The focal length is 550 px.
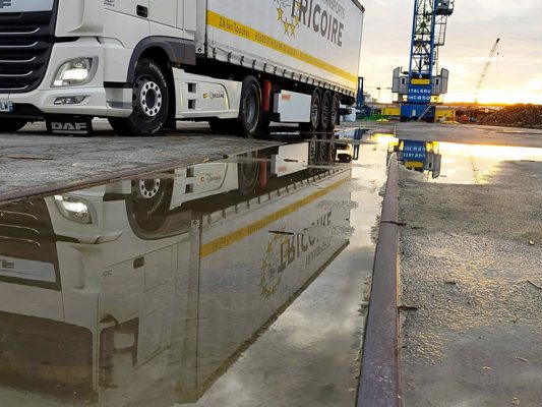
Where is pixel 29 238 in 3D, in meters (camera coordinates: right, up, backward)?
(-1.37, -0.20, -3.10)

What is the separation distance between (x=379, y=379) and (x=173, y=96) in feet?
28.4

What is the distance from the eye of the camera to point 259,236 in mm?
3525

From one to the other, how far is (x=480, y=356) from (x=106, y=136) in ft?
28.6

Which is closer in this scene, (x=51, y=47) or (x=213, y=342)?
(x=213, y=342)

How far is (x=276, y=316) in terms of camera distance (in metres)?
2.26

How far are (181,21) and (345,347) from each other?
28.7 ft

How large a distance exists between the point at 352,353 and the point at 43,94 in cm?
746

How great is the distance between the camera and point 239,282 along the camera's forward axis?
2647 mm

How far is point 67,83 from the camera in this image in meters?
8.05

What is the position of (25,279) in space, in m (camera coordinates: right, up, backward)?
(-1.11, -0.34, -2.48)

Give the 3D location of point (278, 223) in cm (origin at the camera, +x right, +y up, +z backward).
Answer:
(5, -14, -392)

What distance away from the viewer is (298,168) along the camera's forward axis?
721cm

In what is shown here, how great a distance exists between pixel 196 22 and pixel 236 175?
496 cm

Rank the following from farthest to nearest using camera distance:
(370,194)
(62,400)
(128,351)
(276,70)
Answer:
(276,70), (370,194), (128,351), (62,400)

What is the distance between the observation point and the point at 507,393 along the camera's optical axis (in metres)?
1.74

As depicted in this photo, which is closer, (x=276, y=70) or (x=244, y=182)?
(x=244, y=182)

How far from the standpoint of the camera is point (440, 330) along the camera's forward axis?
86.7 inches

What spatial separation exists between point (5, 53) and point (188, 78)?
10.2 feet

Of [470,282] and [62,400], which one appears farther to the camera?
[470,282]

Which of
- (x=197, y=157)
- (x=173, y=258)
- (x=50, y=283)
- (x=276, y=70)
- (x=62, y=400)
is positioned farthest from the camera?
(x=276, y=70)

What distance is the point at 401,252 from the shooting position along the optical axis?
3.33m

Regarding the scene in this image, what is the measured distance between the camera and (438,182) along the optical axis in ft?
21.6
